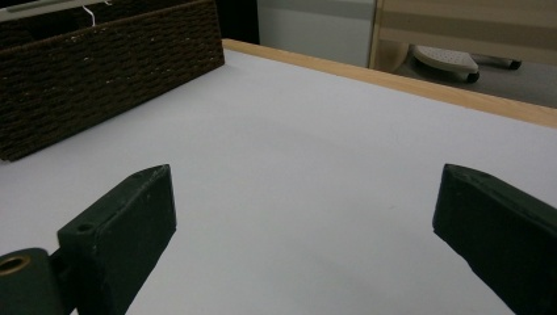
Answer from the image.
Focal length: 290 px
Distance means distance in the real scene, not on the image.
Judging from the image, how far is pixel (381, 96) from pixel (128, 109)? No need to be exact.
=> roughly 393 mm
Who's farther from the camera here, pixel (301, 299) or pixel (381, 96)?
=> pixel (381, 96)
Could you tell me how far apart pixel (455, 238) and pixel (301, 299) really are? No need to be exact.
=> roughly 149 mm
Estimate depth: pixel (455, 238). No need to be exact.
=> roughly 85 mm
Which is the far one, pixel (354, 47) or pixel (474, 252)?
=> pixel (354, 47)
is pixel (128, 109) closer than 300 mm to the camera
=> no
